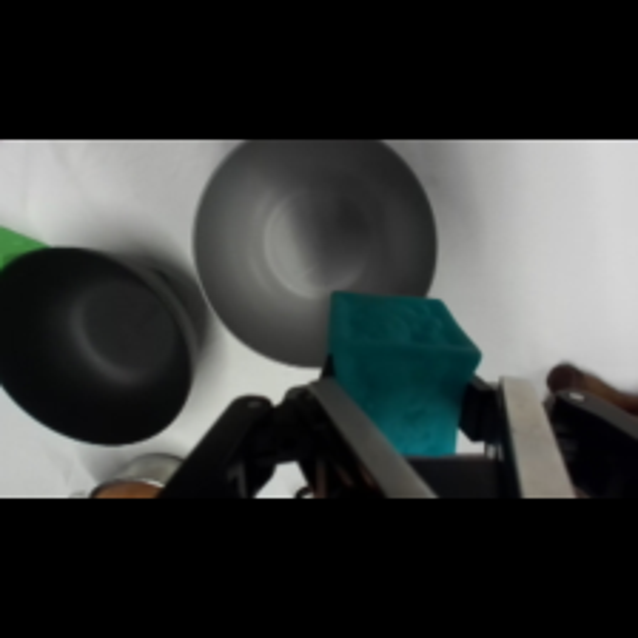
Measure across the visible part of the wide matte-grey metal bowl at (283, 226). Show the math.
Real span ≈ 17.8 cm
Edges: (195, 253), (434, 253)
Span in pixels = 434 - 195 = 239 px
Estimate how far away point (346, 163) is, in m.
0.273
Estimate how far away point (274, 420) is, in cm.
10.8
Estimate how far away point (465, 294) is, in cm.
30.9
